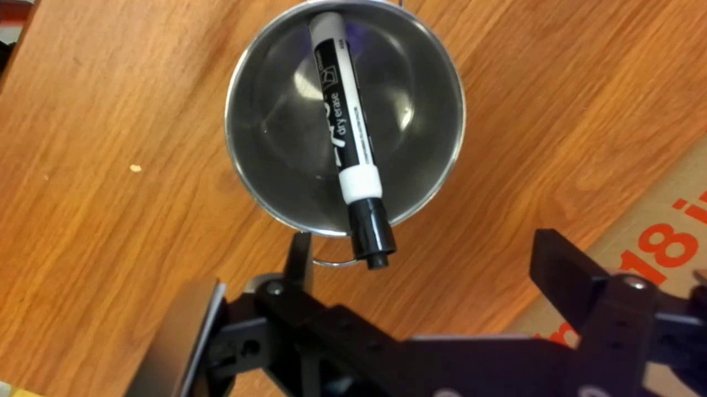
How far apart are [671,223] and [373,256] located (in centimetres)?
18.9

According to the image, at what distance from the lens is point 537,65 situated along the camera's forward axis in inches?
8.85

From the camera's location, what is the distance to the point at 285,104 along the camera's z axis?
0.701ft

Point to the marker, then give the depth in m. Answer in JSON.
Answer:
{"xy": [349, 121], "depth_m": 0.171}

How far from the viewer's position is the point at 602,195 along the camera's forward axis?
258 mm

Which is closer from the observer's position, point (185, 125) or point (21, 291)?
point (185, 125)

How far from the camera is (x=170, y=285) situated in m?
0.257

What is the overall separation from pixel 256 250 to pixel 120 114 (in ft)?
0.349

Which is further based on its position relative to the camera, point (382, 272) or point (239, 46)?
point (382, 272)

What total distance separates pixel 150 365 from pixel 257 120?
142mm

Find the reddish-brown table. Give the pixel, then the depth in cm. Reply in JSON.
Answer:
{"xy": [138, 111], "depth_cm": 21.5}

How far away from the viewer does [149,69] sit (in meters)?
0.207

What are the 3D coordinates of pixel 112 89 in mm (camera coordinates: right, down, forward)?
(-125, -57, 210)

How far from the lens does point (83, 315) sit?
0.259m

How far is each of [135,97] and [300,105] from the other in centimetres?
8.6

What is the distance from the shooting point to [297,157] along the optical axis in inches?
8.86

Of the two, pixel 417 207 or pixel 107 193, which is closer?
pixel 417 207

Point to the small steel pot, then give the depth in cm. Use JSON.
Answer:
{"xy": [257, 145], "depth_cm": 19.6}

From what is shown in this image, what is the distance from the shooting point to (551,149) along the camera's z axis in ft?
0.801

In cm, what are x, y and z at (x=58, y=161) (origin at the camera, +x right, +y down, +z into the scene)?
(-16.1, -2.1, 22.1)
